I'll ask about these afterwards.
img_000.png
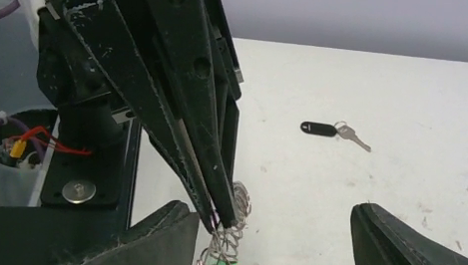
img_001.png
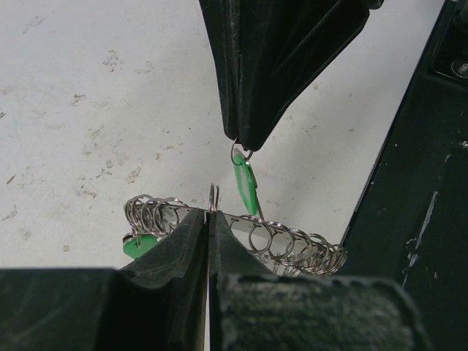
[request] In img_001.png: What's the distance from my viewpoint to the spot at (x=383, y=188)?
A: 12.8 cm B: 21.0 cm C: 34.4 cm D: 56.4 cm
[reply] C
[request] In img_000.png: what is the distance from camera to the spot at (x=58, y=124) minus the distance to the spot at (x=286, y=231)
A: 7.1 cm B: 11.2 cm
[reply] A
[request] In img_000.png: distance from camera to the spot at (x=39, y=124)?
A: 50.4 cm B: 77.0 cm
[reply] A
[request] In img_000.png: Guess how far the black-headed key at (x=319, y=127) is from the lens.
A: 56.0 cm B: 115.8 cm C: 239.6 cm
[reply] A
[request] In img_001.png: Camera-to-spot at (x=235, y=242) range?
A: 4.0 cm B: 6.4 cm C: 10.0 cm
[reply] C
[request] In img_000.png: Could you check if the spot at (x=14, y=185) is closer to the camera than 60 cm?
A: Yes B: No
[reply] A
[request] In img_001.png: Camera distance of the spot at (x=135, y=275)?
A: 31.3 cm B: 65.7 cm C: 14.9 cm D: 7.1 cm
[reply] D
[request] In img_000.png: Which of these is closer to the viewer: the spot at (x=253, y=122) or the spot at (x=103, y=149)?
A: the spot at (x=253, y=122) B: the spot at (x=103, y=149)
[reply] B
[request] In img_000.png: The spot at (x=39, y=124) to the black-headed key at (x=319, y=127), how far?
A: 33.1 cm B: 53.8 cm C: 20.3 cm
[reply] A
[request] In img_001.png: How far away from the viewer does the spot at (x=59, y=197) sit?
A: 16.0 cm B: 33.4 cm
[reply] B
